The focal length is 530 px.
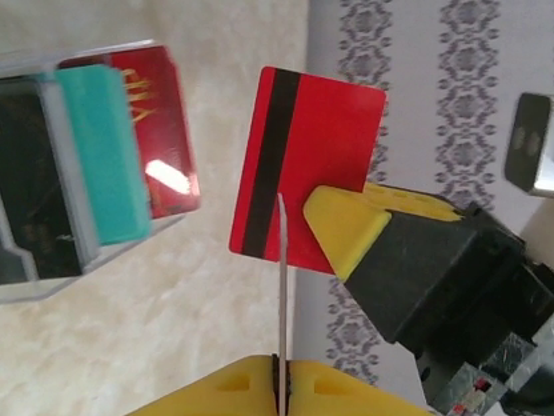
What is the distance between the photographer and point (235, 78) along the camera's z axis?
1.664 feet

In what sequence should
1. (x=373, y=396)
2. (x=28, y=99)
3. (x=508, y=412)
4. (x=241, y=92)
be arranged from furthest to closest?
(x=241, y=92)
(x=508, y=412)
(x=28, y=99)
(x=373, y=396)

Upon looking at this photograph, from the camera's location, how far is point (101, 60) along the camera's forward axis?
254 mm

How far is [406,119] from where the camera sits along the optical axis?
0.681 meters

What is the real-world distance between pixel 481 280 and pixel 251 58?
0.389 meters

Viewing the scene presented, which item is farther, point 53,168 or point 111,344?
point 111,344

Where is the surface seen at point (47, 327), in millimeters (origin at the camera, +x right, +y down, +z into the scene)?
(-131, 68, 299)

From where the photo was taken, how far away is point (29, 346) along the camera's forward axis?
0.289 meters

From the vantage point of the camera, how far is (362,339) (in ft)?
2.255

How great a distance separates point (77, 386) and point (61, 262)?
0.408ft

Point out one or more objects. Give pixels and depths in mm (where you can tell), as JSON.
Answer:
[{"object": "red group", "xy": [156, 126], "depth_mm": 278}, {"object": "red striped card", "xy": [306, 166], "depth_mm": 229}, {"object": "black group", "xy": [8, 186], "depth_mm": 225}, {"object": "teal group", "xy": [108, 154], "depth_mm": 251}, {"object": "thin card", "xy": [284, 302]}]

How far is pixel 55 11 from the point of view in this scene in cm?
29.4

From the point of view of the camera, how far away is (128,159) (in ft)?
0.839

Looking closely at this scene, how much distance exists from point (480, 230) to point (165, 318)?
27.5 cm

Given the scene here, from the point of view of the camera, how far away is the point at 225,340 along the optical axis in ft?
1.675

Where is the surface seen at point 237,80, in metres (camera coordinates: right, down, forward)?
(-0.038, -0.124, 0.511)

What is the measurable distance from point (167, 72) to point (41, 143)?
0.259 ft

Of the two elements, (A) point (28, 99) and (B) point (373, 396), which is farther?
(A) point (28, 99)
